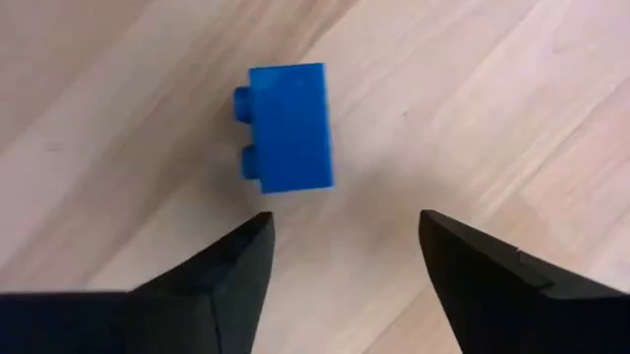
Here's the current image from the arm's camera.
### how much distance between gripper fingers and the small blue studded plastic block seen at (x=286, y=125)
46 millimeters

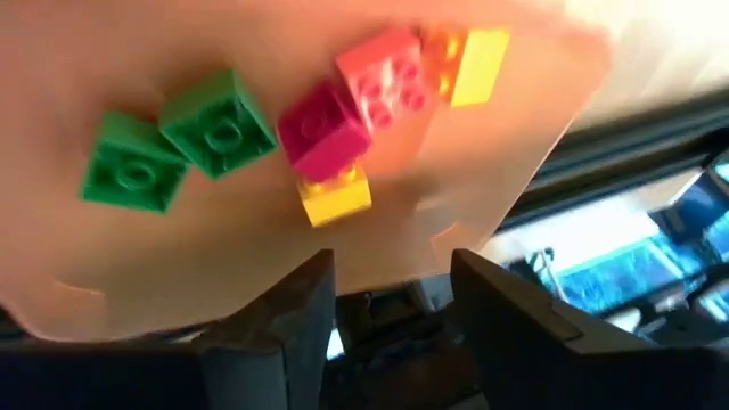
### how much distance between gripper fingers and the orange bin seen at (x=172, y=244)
145 millimeters

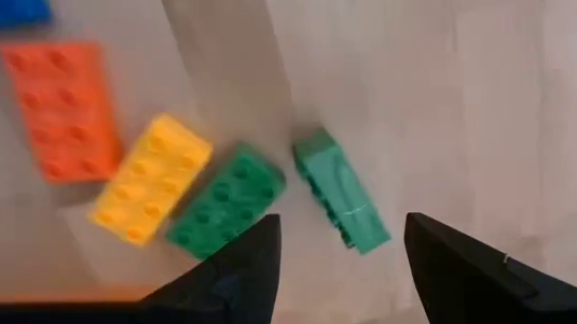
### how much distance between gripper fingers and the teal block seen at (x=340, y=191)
65 millimeters

